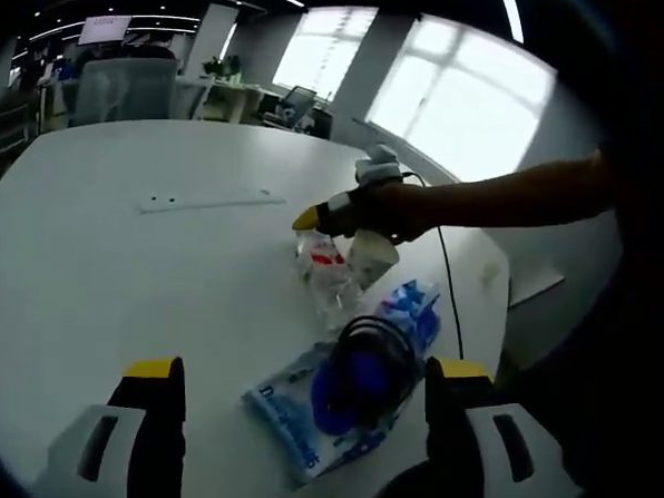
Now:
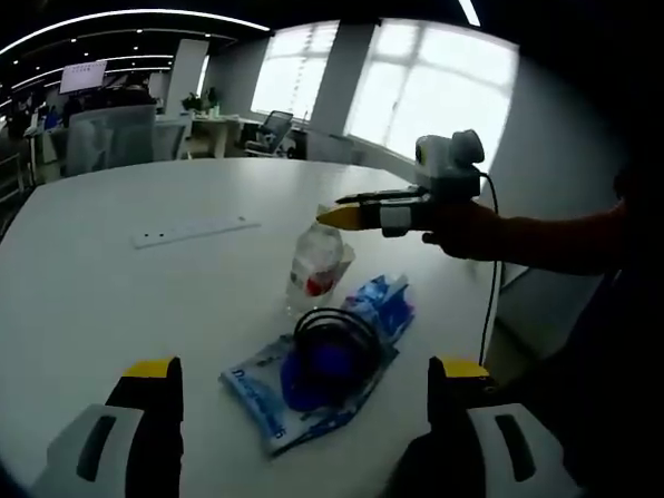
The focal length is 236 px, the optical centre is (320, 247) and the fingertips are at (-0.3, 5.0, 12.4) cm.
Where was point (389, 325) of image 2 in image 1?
[422, 338]
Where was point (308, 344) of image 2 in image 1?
[344, 356]
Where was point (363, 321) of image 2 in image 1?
[401, 332]
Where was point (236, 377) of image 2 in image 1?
[264, 396]
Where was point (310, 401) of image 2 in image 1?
[343, 423]
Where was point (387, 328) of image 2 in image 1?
[421, 340]
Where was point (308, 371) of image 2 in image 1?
[343, 388]
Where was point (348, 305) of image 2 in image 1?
[383, 312]
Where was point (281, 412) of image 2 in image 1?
[313, 437]
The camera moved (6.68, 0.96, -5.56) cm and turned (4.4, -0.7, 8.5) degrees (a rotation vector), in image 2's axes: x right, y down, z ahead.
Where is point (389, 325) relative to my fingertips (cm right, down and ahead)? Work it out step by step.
Same point in image 1: (422, 338)
Lens distortion: too large to triangulate
Depth ~ 35.5 cm
Right of the camera ~ 11.2 cm
Down from the camera ~ 12.6 cm
Offset = (right, down, depth) - fingertips = (11.2, 12.6, 35.5) - (-0.3, 5.0, 12.4) = (11.5, 7.6, 23.1) cm
Between the fingers? no
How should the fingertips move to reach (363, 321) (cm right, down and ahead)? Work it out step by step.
Same point in image 1: (401, 332)
Lens distortion: too large to triangulate
Depth ~ 33.8 cm
Right of the camera ~ 6.5 cm
Down from the camera ~ 11.0 cm
Offset = (right, down, depth) - fingertips = (6.5, 11.0, 33.8) - (-0.3, 5.0, 12.4) = (6.8, 6.0, 21.4) cm
Between the fingers? no
